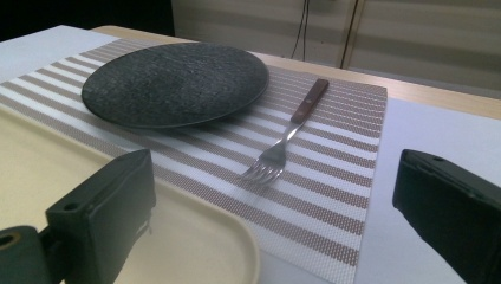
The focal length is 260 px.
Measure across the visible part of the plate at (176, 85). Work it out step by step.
Actual size ~ 19.9 cm
Edges: (81, 94), (268, 76)
Size in pixels = sqrt((268 - 81)**2 + (94 - 76)**2) = 188 px
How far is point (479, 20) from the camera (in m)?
1.07
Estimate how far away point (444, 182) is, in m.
0.07
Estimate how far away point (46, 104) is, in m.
0.29
